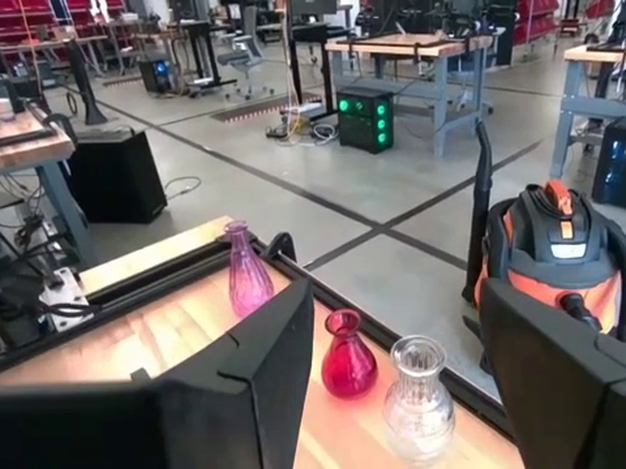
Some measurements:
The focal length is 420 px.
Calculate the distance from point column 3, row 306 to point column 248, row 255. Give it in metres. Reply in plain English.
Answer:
From point column 3, row 306 to point column 248, row 255 it is 0.3 metres.
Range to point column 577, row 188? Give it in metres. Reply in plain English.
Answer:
From where the picture was taken, point column 577, row 188 is about 2.6 metres away.
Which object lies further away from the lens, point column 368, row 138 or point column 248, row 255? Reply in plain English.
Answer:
Of the pair point column 368, row 138 and point column 248, row 255, the one farther out is point column 368, row 138.
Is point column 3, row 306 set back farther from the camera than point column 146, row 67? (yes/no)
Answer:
No.
